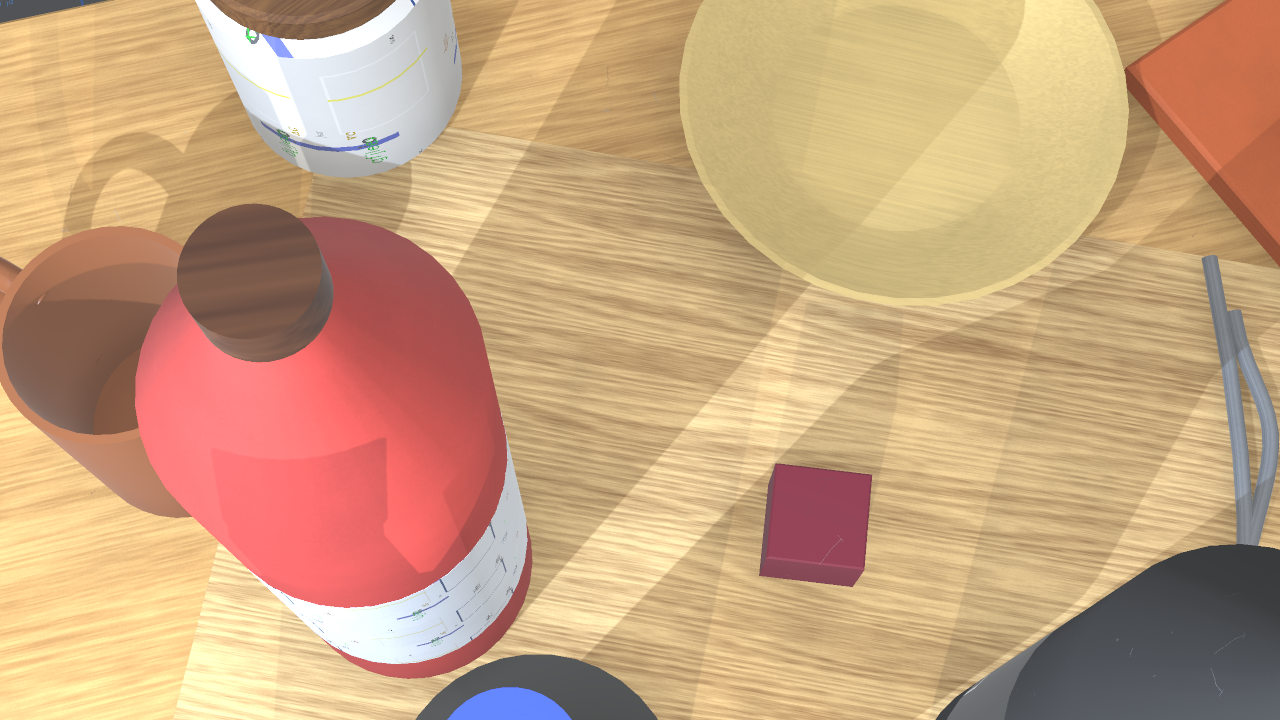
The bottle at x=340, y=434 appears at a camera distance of 15.9 inches.
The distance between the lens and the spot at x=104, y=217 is 27.8 inches.
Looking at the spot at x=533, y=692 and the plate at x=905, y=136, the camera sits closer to the spot at x=533, y=692.
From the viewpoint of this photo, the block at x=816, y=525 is 25.0 inches away.
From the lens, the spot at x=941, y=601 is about 26.1 inches away.
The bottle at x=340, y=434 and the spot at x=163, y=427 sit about 1.9 inches from each other.
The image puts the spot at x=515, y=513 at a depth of 22.2 inches.
